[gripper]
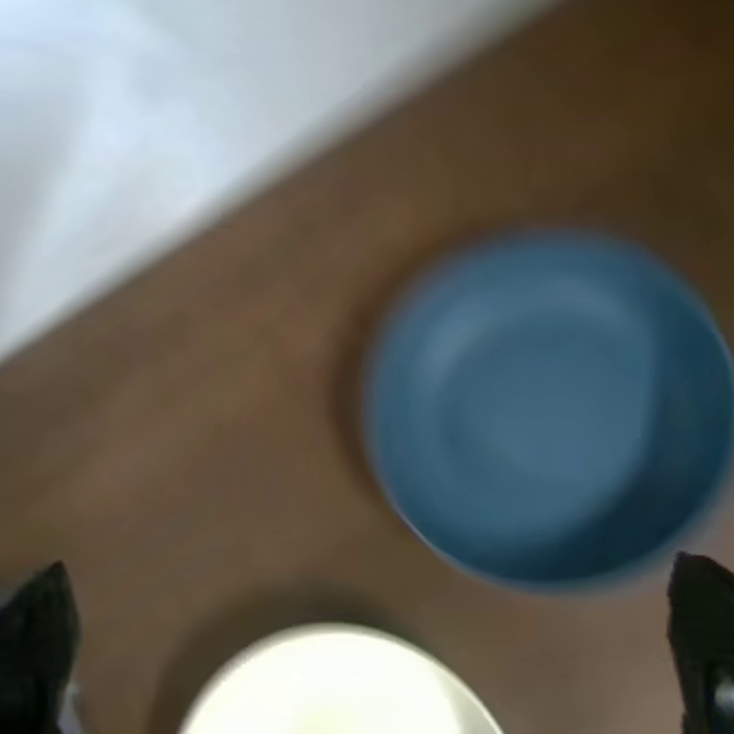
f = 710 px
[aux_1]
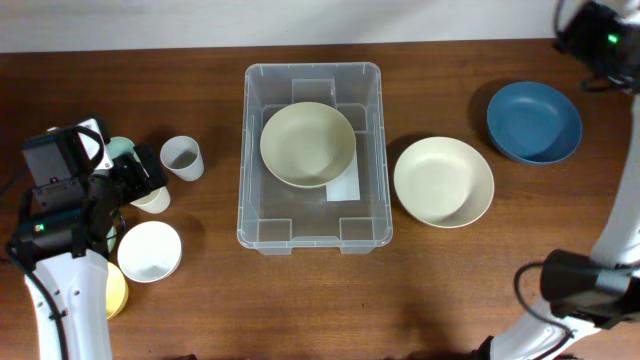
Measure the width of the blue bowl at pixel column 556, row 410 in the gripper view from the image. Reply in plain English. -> The width of the blue bowl at pixel column 556, row 410 in the gripper view is 19.9 cm.
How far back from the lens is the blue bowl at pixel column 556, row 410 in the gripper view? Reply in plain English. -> The camera depth at the blue bowl at pixel column 556, row 410 in the gripper view is 42.7 cm.
